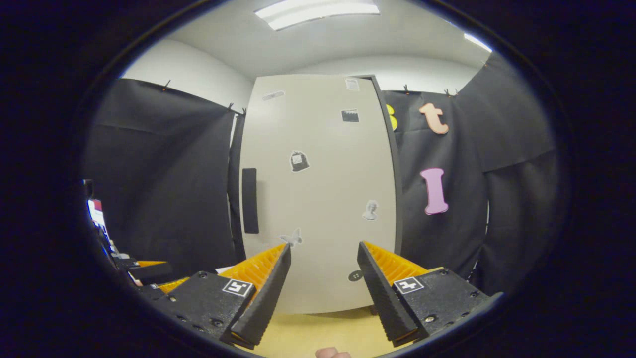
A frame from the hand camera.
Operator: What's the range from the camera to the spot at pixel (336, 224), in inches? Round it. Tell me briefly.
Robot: 13 inches or so.
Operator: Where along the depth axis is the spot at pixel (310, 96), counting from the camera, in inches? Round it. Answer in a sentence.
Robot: It's about 15 inches away.
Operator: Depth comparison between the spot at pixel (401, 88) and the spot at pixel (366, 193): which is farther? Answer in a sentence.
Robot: The spot at pixel (401, 88) is the farther one.
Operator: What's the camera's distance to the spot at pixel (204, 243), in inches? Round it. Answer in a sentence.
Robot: That's 27 inches.
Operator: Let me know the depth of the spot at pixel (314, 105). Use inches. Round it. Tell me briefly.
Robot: Roughly 14 inches.
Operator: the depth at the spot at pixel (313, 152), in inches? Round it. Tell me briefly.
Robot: Approximately 14 inches.
